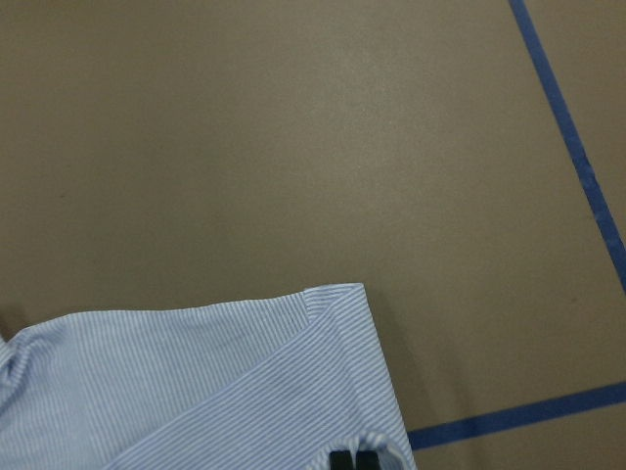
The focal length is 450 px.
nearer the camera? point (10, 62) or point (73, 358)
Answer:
point (73, 358)
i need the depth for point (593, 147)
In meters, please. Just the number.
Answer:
0.279
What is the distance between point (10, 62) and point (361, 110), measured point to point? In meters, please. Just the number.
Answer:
0.253
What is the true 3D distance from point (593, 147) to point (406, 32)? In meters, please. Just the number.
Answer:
0.141
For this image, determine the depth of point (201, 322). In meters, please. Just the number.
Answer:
0.261
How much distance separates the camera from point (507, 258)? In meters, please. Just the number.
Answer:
0.264
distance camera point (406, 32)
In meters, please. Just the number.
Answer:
0.309
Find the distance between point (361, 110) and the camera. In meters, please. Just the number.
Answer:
0.295
